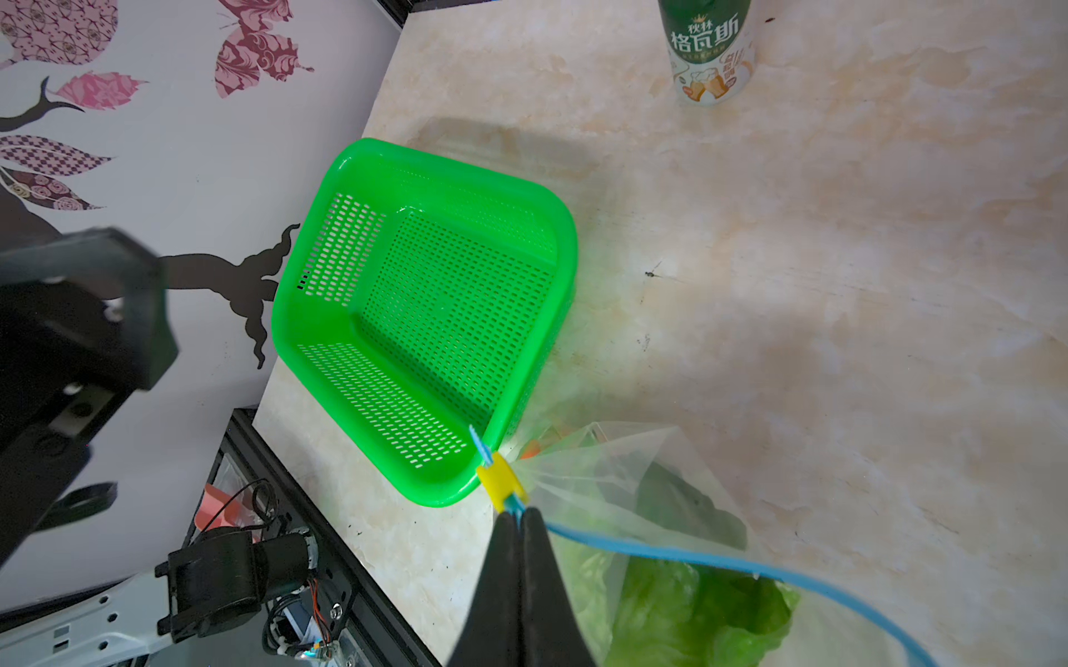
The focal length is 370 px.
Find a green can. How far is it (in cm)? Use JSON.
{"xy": [710, 29], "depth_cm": 26.8}
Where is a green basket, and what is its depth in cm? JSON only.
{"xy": [428, 285], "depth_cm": 47.5}
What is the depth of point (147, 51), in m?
0.46
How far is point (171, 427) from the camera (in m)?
0.60
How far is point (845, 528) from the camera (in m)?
0.24
